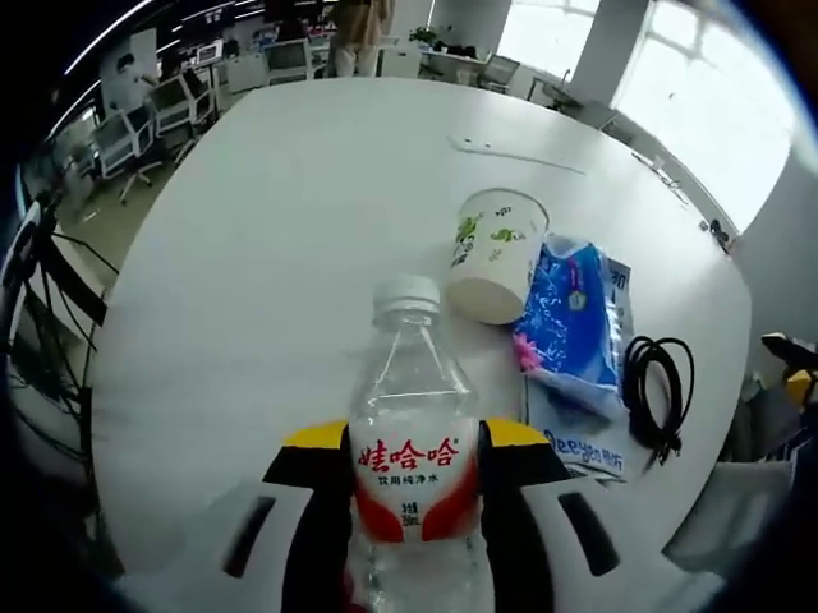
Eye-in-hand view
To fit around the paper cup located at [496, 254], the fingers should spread 0.052 m.
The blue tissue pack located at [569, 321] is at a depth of 0.171 m.
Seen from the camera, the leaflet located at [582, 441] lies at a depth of 0.132 m.
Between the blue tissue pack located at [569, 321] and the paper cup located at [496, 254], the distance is 0.078 m.
